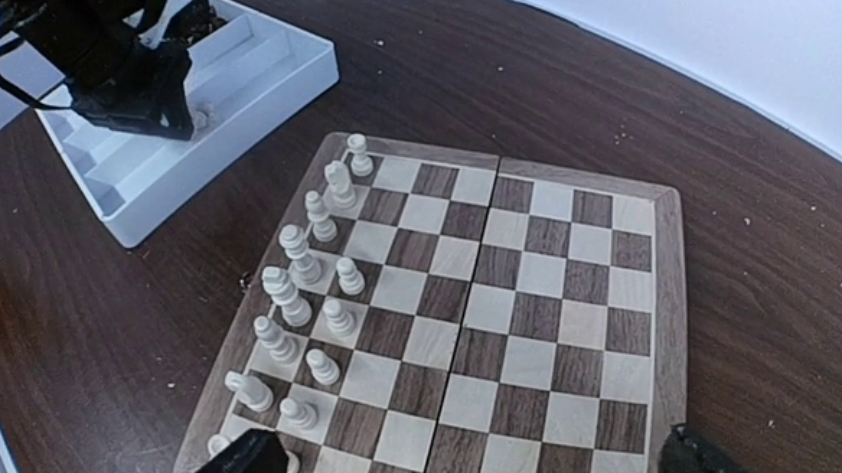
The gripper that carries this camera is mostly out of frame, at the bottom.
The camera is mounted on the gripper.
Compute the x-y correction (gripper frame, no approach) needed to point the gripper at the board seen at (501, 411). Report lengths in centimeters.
2.0 to the right, 12.3 down
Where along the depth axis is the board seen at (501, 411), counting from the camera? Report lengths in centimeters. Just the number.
25.4
